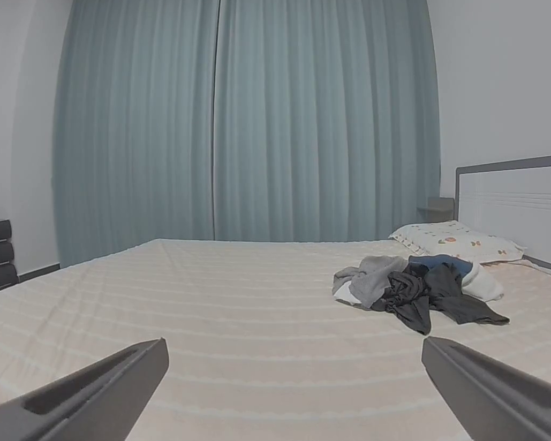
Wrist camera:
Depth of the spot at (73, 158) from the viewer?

2.129 m

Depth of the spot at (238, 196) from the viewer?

2.018 m

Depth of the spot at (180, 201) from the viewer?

2.060 m

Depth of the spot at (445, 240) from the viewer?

1.084 m

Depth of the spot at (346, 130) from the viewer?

1.885 m

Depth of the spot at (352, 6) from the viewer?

1.764 m

